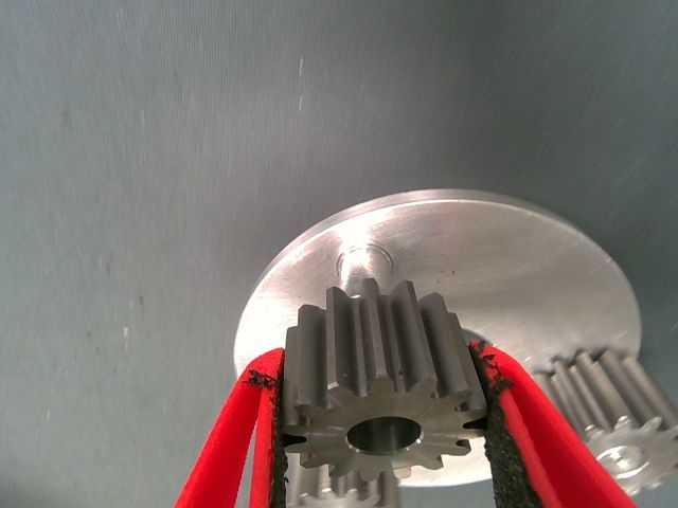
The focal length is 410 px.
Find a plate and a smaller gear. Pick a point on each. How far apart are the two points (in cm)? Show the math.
Plate: pixel (509, 265), depth ≈ 12.2 cm
Smaller gear: pixel (375, 380), depth ≈ 7.3 cm
Difference across the image ≈ 4.8 cm
Depth difference = 12.2 - 7.3 = 4.9 cm
Distance = √(difference across the image² + depth difference²) = √(4.8² + 4.9²) = 6.9 cm
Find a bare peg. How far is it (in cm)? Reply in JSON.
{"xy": [362, 260], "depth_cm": 11.8}
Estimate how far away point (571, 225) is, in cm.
12.0
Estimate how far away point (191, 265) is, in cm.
13.3
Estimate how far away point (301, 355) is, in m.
0.082
